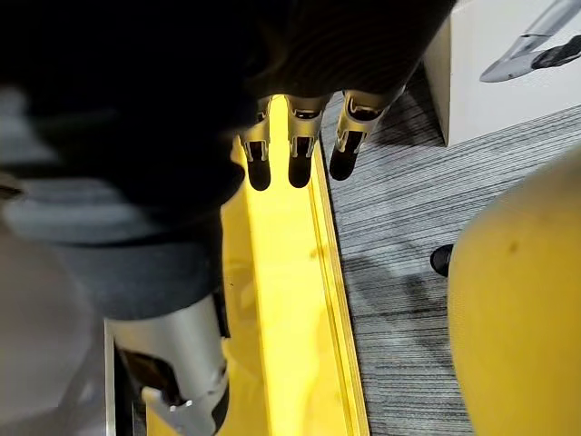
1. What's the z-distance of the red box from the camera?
no red box in view
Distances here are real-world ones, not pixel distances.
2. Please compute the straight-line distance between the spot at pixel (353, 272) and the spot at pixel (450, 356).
23.2 centimetres
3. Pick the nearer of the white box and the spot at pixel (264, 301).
the white box
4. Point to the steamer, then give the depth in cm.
not in frame
